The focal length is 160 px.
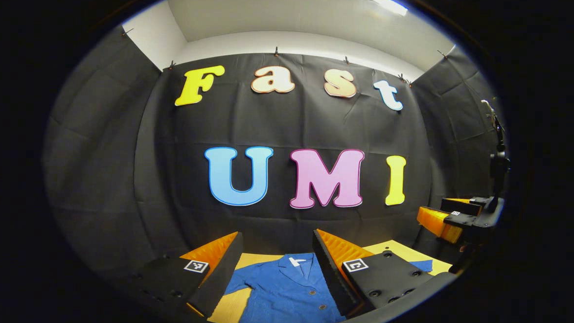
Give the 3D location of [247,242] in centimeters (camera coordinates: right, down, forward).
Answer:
(-19.4, 47.0, 68.7)

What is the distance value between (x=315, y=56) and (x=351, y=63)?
0.777 ft

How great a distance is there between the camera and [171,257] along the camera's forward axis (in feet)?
0.191

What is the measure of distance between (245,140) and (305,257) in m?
0.697

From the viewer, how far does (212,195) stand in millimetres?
683

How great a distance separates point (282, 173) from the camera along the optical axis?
0.702 metres

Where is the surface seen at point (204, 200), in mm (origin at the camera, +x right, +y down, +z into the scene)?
(-408, 223, 680)

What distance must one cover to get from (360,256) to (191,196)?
2.677 feet

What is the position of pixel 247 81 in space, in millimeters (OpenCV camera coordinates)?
(-198, -475, 702)

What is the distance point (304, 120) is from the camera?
2.349 ft

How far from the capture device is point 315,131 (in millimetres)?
711

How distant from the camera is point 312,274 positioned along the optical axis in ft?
1.481

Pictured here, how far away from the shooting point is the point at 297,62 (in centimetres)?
72.4

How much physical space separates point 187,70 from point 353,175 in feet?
3.921

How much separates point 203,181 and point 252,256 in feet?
1.678

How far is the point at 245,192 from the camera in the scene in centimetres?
68.8

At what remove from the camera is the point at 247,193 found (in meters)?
0.688

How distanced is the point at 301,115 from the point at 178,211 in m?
0.872
